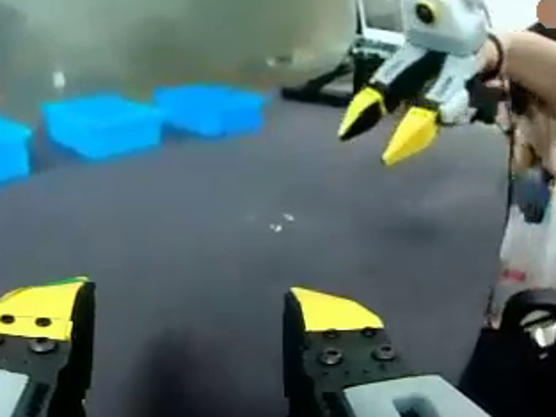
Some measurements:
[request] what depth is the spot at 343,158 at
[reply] 19.9 inches
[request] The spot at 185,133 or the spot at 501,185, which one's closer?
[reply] the spot at 501,185
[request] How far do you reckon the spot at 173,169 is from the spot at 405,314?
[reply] 12.0 inches
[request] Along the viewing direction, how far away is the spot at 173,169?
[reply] 16.6 inches
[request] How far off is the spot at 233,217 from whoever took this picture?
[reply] 12.9 inches
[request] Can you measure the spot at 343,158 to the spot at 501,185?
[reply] 9.0 inches
